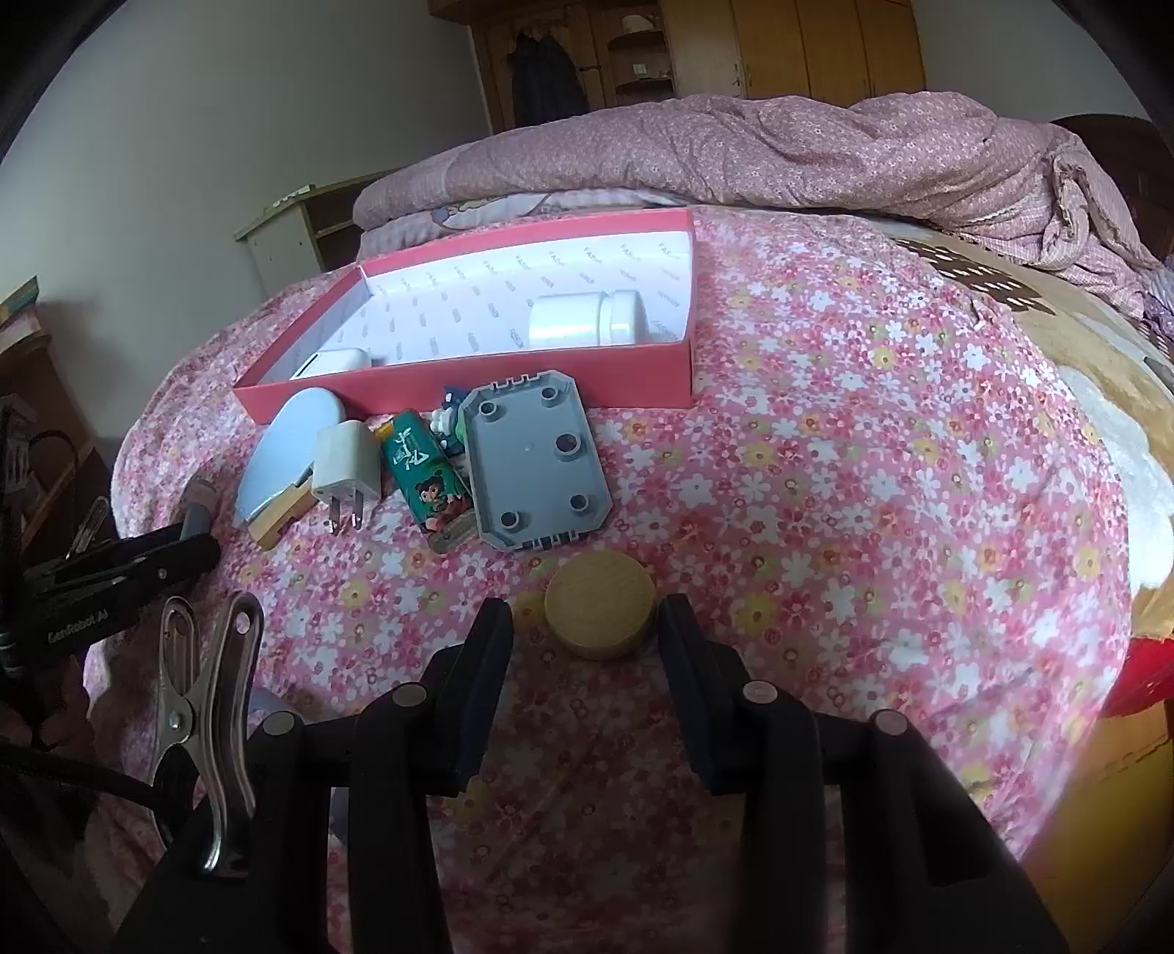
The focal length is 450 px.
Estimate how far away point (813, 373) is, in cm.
17.9
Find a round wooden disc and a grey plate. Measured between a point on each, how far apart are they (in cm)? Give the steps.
Round wooden disc: at (600, 602), depth ≈ 11.9 cm
Grey plate: at (535, 458), depth ≈ 16.0 cm
Gap in the image plane ≈ 4.7 cm
Depth gap = 16.0 - 11.9 = 4.1 cm
Total distance = sqrt(gap in the image plane^2 + depth gap^2) = sqrt(4.7^2 + 4.1^2) = 6.2 cm
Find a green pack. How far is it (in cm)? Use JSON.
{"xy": [430, 481], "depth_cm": 16.3}
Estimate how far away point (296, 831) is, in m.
0.044
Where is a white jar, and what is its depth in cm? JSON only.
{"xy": [582, 318], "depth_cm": 16.4}
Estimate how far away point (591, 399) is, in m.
0.182
